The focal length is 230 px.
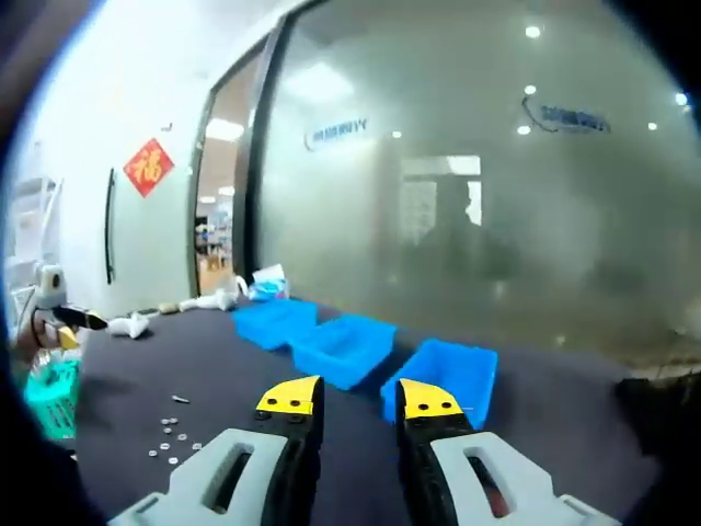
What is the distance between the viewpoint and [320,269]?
2.285 ft

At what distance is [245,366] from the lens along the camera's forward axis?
334mm

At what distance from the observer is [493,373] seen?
0.246m

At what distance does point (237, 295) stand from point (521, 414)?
2.592 feet

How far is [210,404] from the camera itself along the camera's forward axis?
223mm

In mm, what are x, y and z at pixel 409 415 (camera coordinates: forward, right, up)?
(73, 18, -54)

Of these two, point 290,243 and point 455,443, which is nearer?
point 455,443

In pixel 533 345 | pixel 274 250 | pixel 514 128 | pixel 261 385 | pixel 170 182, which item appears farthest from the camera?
pixel 170 182

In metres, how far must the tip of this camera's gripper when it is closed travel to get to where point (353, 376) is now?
0.197

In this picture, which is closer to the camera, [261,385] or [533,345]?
[261,385]

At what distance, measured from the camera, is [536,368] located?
31.0 cm

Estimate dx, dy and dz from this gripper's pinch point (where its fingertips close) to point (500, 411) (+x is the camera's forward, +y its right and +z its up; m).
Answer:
(0.101, 0.175, -0.134)

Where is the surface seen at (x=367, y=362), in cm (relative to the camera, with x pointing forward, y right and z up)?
(33.1, 0.9, -13.8)

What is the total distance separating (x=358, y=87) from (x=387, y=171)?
0.312 meters

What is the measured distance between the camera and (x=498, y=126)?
0.368 meters

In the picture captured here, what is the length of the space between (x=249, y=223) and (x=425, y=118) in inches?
29.15

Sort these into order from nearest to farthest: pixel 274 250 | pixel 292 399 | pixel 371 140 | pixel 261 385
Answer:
pixel 292 399 < pixel 261 385 < pixel 371 140 < pixel 274 250

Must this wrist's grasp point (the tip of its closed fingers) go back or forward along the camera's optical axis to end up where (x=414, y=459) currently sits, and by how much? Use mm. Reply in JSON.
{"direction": "back", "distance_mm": 75}

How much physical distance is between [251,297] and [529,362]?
0.782m

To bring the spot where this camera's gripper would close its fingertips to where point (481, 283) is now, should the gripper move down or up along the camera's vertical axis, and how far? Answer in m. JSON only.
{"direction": "up", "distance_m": 0.028}

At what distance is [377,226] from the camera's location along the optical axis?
571 mm

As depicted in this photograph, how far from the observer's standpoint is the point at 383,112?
20.08 inches

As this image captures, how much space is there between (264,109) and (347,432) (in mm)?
1125

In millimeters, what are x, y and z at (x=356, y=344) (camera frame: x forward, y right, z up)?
(448, -10, -148)

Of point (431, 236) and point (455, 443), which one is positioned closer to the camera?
point (455, 443)

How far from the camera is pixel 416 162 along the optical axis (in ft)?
1.610

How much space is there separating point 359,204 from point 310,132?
0.334 meters
